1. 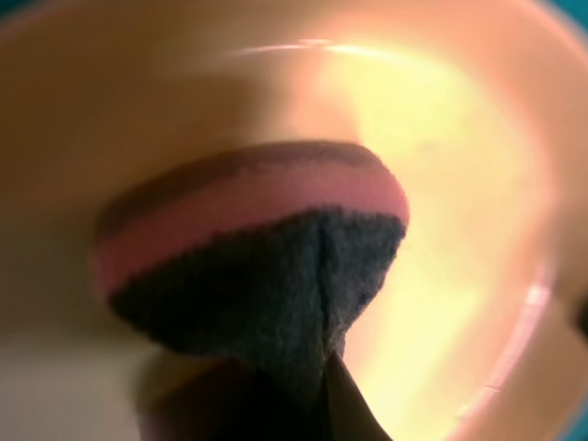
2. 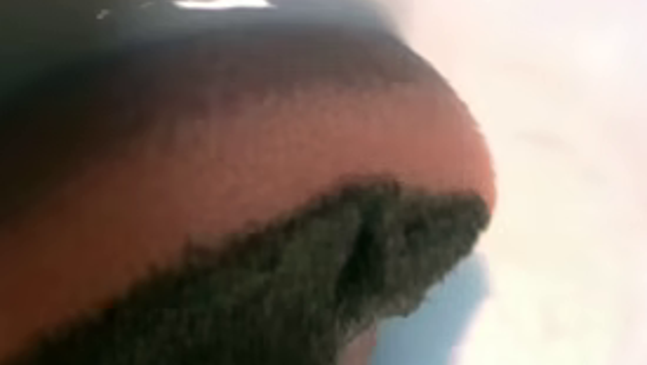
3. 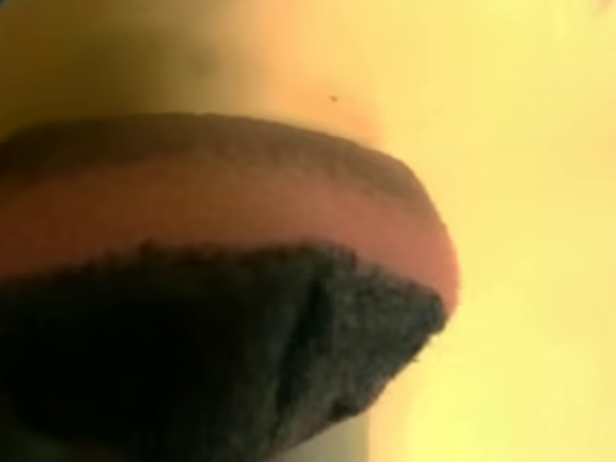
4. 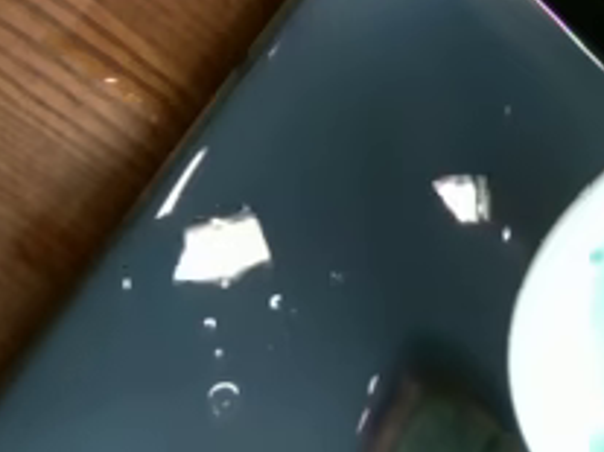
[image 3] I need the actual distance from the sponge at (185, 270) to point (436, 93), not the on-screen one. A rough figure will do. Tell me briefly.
4 cm
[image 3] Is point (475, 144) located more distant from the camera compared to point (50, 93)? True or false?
true
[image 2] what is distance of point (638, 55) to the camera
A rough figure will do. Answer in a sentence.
Point (638, 55) sits about 10 cm away.
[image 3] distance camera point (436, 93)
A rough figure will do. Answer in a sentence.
I'd estimate 9 cm.
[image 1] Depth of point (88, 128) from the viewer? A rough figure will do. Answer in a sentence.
The depth is 7 cm.
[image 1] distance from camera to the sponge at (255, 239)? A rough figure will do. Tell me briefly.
About 7 cm.
